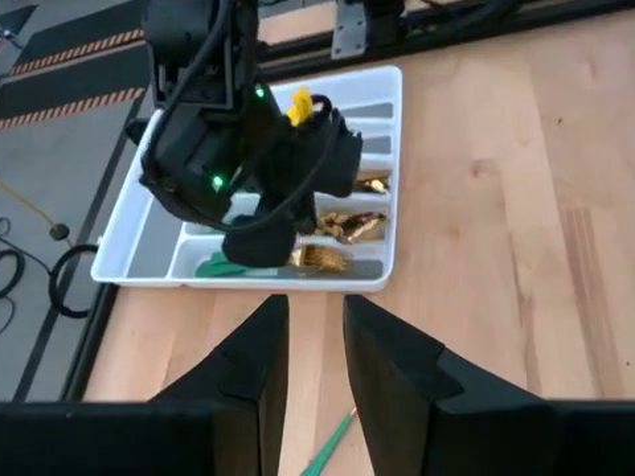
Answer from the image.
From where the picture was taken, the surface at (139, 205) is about 0.61m away.
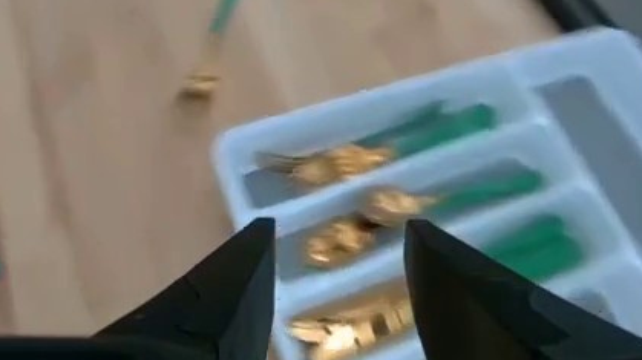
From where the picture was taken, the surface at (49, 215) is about 0.35m away.
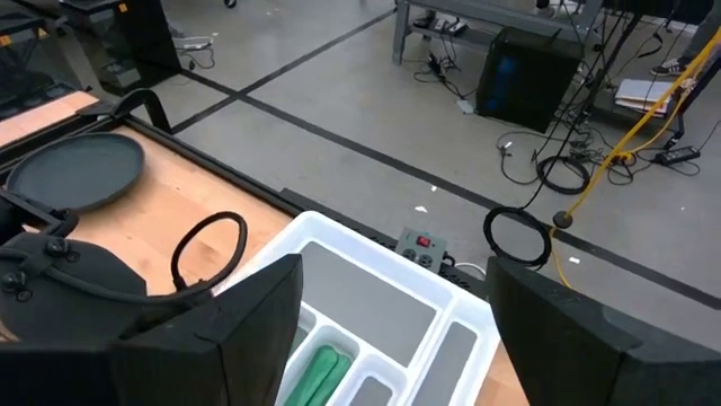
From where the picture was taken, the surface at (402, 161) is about 2.04m away.
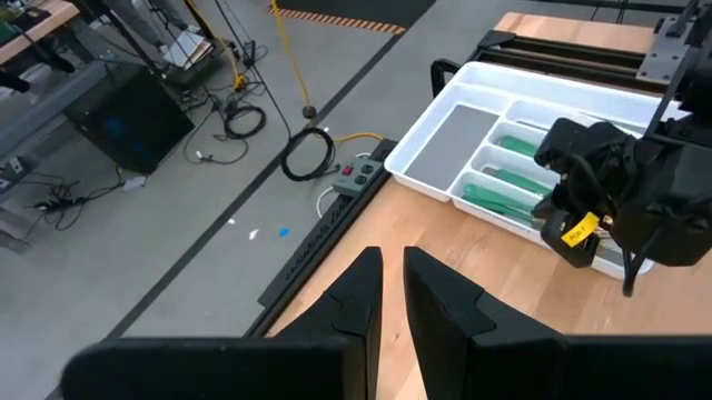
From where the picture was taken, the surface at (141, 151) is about 2.19m away.
